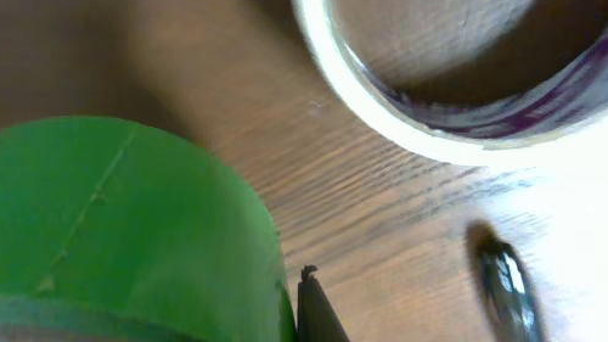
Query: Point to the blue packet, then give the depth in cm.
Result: I'd need a view that shows the blue packet, and this one doesn't.
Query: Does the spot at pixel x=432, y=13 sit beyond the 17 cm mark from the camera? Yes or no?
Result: no
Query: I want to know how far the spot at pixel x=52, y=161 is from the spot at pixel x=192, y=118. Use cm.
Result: The distance of the spot at pixel x=52, y=161 from the spot at pixel x=192, y=118 is about 5.6 cm.
